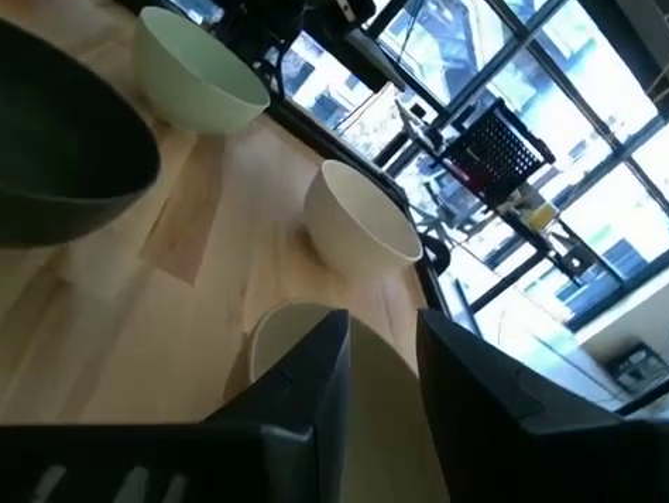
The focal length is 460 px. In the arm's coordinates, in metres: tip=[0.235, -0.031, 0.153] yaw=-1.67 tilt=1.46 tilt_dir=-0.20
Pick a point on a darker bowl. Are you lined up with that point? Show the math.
Darker bowl: at (21, 151)
Where the gripper would land, going straight down: below the picture
Error right in the picture ≈ -0.154 m
Error up in the picture ≈ 0.200 m
Picture right, in the arm's axes = (cos(yaw), sin(yaw)) = (cos(-1.67), sin(-1.67)) = (-0.099, -0.995)
Picture up, in the arm's axes = (-sin(yaw), cos(yaw)) = (0.995, -0.099)
Move = error right × picture right + error up × picture up = -0.154 × (-0.099, -0.995) + 0.200 × (0.995, -0.099) = (0.214, 0.133) m
Target = tip + move = (0.235, -0.031) + (0.214, 0.133) = (0.449, 0.102) m
Distance to move = √(0.214² + 0.133²) = 0.252 m
Lined up (within 0.02 m)? 0.252 ≥ 0.02, so no
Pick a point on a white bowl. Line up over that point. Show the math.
White bowl: at (363, 235)
Where the gripper would land, going straight down: below the picture
Error right in the picture ≈ 0.094 m
Error up in the picture ≈ 0.314 m
Picture right, in the arm's axes = (cos(yaw), sin(yaw)) = (cos(-1.67), sin(-1.67)) = (-0.099, -0.995)
Picture up, in the arm's axes = (-sin(yaw), cos(yaw)) = (0.995, -0.099)
Move = error right × picture right + error up × picture up = 0.094 × (-0.099, -0.995) + 0.314 × (0.995, -0.099) = (0.303, -0.125) m
Target = tip + move = (0.235, -0.031) + (0.303, -0.125) = (0.538, -0.156) m
Distance to move = √(0.303² + (-0.125)²) = 0.328 m
Lined up before moving (within 0.02 m)? 0.328 ≥ 0.02, so no
